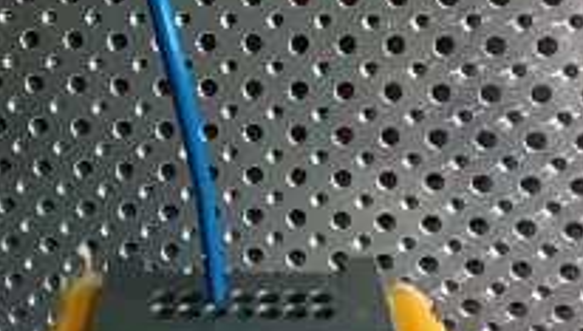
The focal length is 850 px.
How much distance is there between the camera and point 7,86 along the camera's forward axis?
0.38 metres

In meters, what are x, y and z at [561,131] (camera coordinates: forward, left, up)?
(0.370, -0.113, 0.014)

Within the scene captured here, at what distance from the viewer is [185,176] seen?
38.9 centimetres

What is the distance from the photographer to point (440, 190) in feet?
1.25

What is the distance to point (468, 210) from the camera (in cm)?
38.4

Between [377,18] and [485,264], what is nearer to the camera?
[377,18]

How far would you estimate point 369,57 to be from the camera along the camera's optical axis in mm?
366

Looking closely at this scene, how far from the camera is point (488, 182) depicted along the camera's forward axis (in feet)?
1.25

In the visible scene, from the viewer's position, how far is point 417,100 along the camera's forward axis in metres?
0.37

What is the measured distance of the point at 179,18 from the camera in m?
0.37

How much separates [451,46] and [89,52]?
0.515 ft

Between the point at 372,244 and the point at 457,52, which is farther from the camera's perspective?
the point at 372,244

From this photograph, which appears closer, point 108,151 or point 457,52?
point 457,52

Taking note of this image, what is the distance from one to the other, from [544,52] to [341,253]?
0.411 feet

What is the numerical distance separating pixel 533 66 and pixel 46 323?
0.26 meters

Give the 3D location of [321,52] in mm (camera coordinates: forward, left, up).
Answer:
(367, -13, 48)

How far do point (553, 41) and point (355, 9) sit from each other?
81mm
